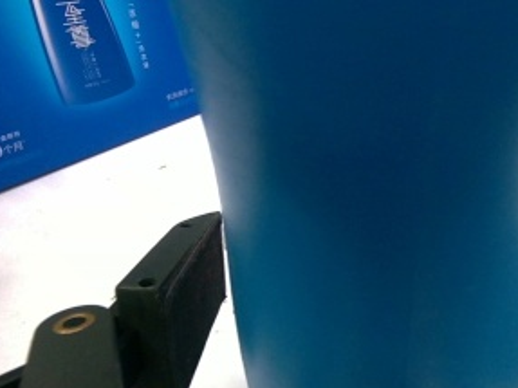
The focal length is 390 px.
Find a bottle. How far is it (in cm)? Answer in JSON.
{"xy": [80, 36], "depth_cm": 32.1}
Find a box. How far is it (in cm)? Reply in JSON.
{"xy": [60, 78], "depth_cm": 31.8}
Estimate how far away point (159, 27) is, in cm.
37.1
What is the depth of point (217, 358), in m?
0.16
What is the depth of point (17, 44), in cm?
28.9
